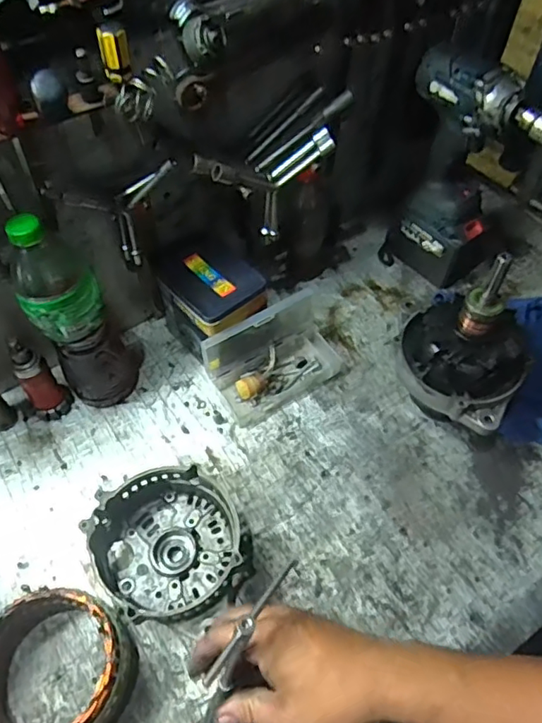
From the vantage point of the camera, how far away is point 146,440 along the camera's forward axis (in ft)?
2.23

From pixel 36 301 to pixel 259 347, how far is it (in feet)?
0.97

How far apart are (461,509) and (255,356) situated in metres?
0.31

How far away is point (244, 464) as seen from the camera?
0.66 meters

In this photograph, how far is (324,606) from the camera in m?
0.57

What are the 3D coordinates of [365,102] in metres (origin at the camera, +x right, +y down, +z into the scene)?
(0.119, -0.327, 0.696)

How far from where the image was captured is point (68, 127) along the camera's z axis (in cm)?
53.3

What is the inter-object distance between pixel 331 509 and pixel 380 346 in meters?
0.24

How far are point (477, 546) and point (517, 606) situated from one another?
68mm

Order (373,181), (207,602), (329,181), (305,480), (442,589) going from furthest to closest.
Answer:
1. (373,181)
2. (329,181)
3. (305,480)
4. (442,589)
5. (207,602)

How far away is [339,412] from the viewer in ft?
2.29

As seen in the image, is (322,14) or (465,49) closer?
(322,14)

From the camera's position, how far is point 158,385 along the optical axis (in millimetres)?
726

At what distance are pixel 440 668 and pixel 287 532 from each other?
10.22 inches

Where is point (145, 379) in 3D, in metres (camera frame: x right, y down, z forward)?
(-0.167, 0.024, 0.733)

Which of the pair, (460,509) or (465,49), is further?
(465,49)

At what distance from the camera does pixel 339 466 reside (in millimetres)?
660

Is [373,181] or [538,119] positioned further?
[373,181]

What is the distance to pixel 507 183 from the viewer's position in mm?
1602

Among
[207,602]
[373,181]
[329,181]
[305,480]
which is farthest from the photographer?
[373,181]

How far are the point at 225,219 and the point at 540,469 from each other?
50.2 cm

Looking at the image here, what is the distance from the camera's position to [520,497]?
2.085ft

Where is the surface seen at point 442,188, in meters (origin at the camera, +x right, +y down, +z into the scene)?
(0.225, -0.228, 0.726)
